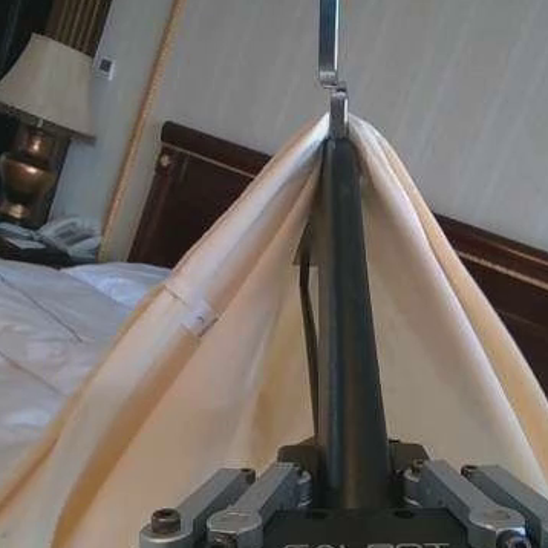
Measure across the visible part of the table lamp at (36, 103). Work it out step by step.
Actual size ≈ 68.5 cm
Endpoints: (35, 34), (39, 211)
Apparent size = √((39 − 35)² + (211 − 34)²) = 177 px
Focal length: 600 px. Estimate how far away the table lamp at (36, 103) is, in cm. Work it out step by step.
Distance from the camera = focal length × actual size ÷ apparent size = 600 × 68.5 ÷ 177 = 232.2 cm
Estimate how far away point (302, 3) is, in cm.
212.2
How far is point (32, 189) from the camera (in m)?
2.419
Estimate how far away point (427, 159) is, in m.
1.916
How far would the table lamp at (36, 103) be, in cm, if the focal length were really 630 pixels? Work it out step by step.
Distance from the camera = focal length × actual size ÷ apparent size = 630 × 68.5 ÷ 177 = 243.8 cm
